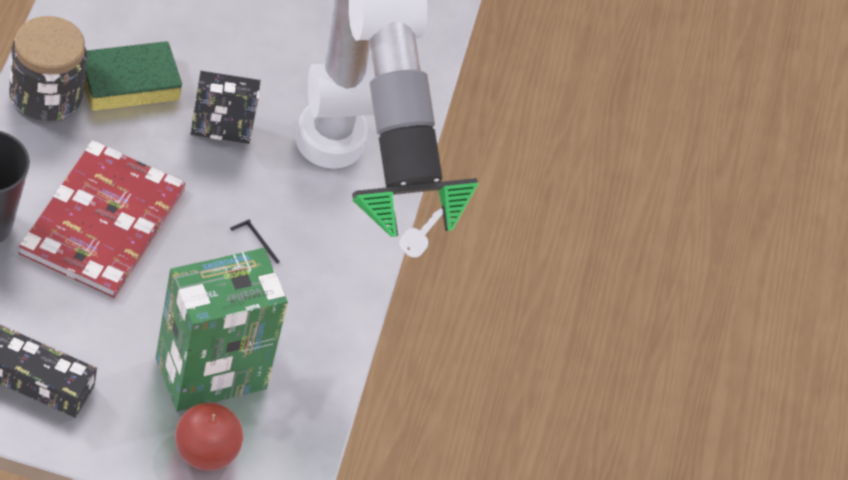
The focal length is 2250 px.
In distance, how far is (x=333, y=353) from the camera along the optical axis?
2443 millimetres

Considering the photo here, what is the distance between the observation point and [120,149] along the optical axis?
100.50 inches

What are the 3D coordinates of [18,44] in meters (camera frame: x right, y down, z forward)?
(-0.449, -0.216, 2.490)

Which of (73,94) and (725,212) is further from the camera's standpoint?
(725,212)

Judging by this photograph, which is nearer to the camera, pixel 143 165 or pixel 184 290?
pixel 184 290

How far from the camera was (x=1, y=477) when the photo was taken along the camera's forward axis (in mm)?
3219

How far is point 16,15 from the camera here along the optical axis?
3.73m

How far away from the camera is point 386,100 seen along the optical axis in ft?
7.34

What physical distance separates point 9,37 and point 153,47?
3.779 ft

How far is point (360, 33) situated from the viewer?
2.26 m

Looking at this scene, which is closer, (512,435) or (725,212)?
(512,435)

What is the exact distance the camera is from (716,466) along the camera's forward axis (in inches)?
136.16

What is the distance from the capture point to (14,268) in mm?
2431

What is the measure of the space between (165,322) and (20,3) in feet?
5.09

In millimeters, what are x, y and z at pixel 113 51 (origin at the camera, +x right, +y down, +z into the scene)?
(-358, -218, 2598)

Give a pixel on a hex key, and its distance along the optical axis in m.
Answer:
(258, 236), 2.511 m

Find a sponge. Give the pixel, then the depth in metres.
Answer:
[131, 76], 2.581 metres

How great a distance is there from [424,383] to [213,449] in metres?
1.19

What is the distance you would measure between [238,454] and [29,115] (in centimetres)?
48.6
